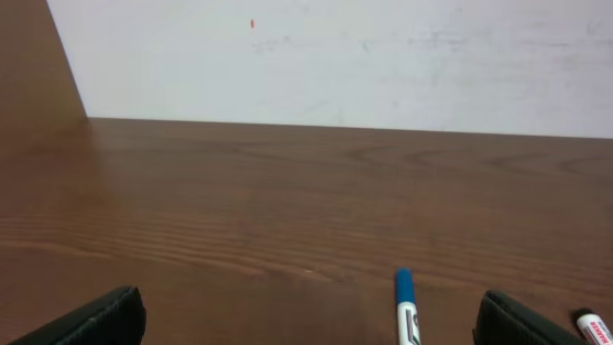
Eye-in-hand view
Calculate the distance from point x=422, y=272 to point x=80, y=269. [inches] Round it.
13

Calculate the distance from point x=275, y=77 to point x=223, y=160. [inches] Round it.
7

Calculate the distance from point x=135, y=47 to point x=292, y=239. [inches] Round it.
19

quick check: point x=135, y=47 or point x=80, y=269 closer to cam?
point x=80, y=269

